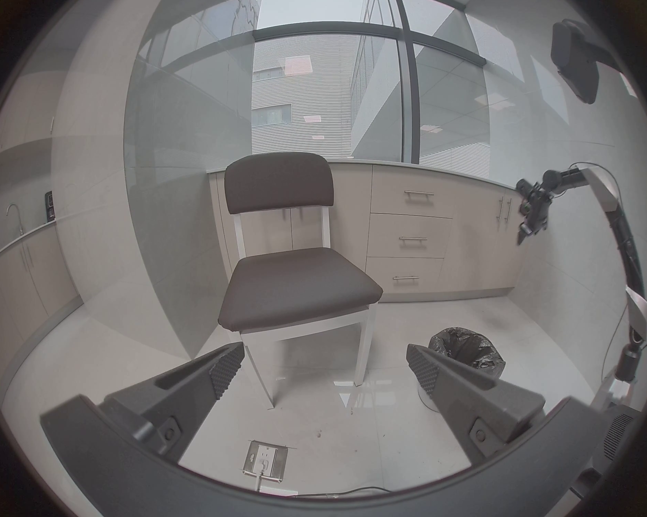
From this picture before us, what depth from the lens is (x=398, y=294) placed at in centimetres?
104.7

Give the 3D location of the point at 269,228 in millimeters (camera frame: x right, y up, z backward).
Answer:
(-271, 149, -853)

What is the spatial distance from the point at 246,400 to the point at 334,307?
0.535 metres

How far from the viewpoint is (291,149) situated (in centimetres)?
118.9

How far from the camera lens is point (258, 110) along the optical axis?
1063mm

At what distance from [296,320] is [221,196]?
783 mm

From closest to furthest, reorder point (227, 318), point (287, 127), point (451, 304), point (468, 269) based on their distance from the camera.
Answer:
point (227, 318)
point (468, 269)
point (451, 304)
point (287, 127)

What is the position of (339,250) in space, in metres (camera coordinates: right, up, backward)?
(0.080, 0.039, -0.890)

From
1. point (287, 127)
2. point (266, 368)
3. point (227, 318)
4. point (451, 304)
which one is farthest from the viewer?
point (287, 127)

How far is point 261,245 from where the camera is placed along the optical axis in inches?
35.02

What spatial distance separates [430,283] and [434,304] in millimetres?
208

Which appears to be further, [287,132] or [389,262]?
[287,132]

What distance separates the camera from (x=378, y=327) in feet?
2.918

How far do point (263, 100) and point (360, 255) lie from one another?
136.0 cm

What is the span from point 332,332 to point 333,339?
0.050m

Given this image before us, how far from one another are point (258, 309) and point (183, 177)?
0.676 metres

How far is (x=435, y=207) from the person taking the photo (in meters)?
0.769

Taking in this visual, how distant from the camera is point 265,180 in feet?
1.824

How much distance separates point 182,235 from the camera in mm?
609

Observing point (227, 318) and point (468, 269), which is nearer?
point (227, 318)

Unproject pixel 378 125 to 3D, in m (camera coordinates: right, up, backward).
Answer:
(0.402, 0.968, -1.071)

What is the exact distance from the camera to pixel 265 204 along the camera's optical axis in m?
0.588
